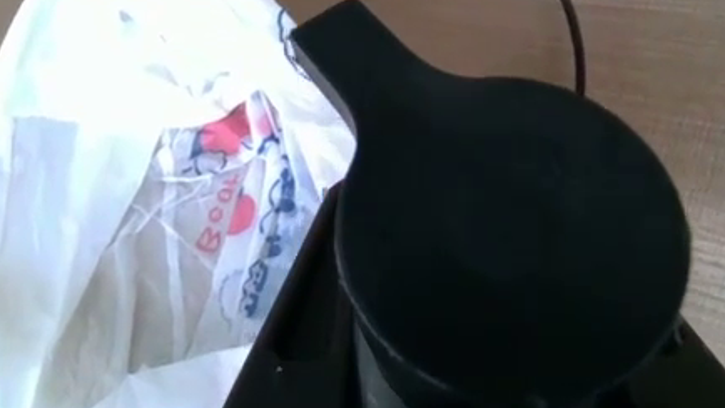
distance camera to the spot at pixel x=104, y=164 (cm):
34.8
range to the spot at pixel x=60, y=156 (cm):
34.0
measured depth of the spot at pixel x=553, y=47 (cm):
28.9
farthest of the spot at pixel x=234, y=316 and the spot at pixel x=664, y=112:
spot at pixel x=234, y=316
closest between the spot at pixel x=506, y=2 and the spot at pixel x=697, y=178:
spot at pixel x=697, y=178
